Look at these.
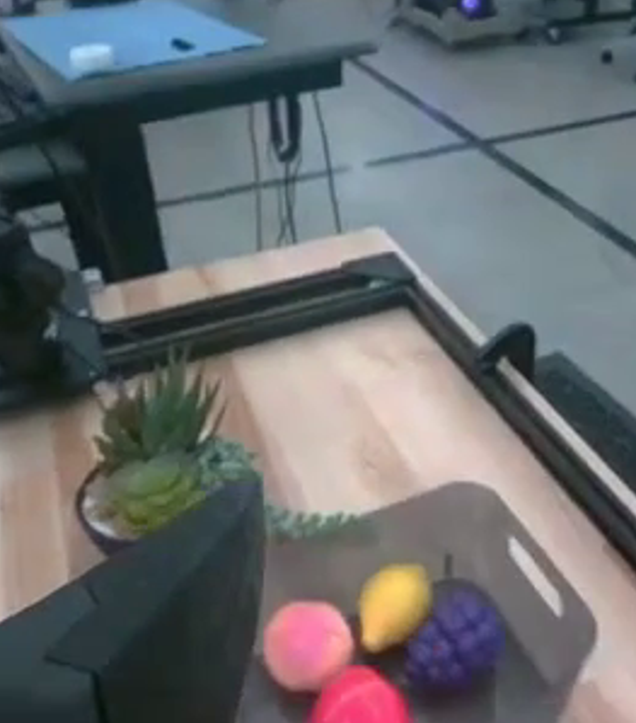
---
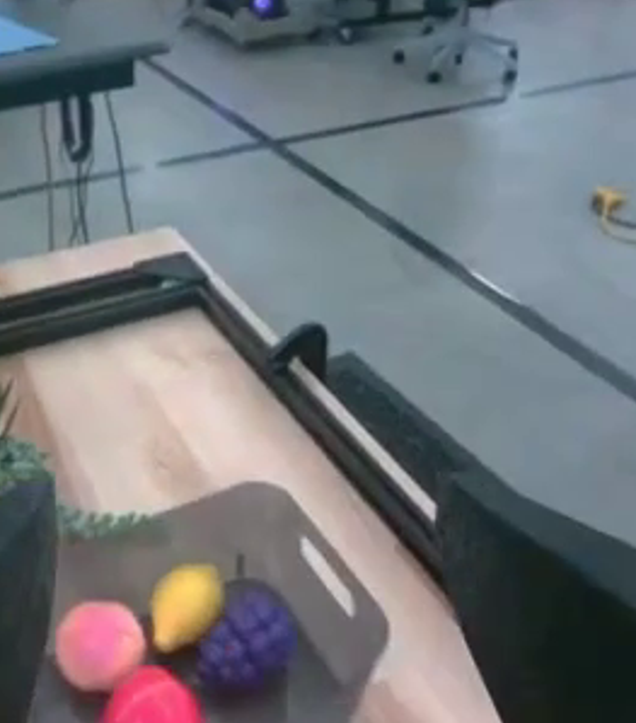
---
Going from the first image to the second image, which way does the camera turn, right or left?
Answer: right
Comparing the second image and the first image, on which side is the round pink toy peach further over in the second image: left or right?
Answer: left
